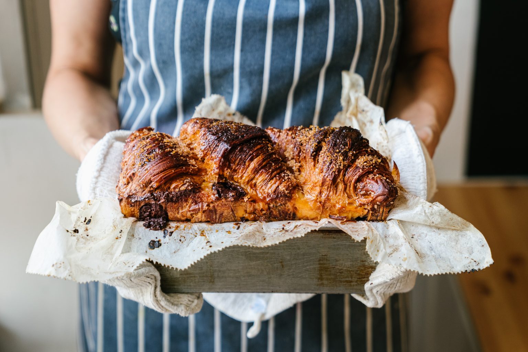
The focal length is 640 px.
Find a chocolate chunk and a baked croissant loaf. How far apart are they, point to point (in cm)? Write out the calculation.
Chocolate chunk: at (228, 190), depth ≈ 54.8 cm
Baked croissant loaf: at (252, 174), depth ≈ 55.2 cm
Difference in the image plane ≈ 2.5 cm
Depth difference = 55.2 − 54.8 = 0.4 cm
Total distance = √(difference in the image plane² + depth difference²) = √(2.5² + 0.4²) = 2.5 cm
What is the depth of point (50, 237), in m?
0.51
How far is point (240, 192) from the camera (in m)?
0.55
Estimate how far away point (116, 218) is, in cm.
53.2
